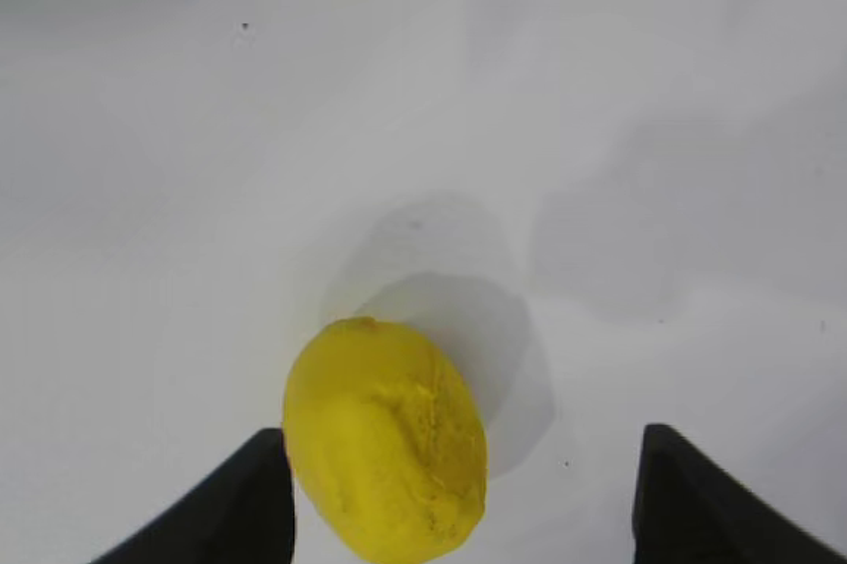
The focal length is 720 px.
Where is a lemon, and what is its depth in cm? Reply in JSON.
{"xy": [383, 425], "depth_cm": 17.9}
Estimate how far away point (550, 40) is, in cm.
20.7
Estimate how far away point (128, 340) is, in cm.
20.8
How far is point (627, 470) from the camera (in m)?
0.248
